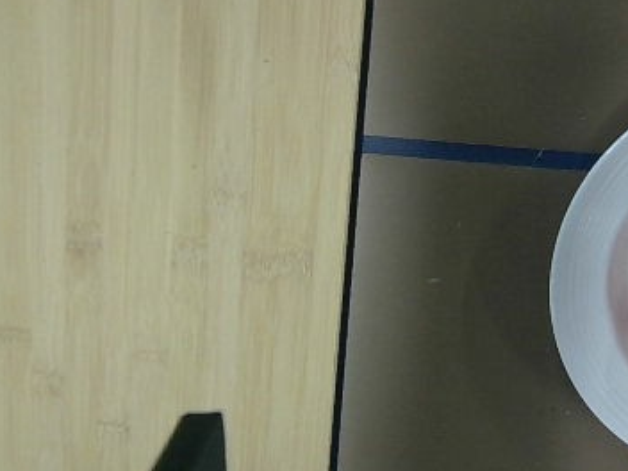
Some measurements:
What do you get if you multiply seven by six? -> Forty-two
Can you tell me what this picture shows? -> It's a close view from above of a pale wood-grained board or panel on the left, a dark brownish surface with a blue stripe, and part of a round white dish at the right edge.
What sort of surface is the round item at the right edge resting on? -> It's on a dark, brownish-grey surface with a blue stripe across it.
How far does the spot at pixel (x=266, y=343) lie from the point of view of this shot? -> Around 473 mm
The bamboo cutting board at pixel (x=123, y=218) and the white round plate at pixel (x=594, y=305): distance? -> Around 256 mm
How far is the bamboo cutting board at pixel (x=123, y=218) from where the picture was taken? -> Around 459 mm
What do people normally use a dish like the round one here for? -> It's normally used for holding or serving food.
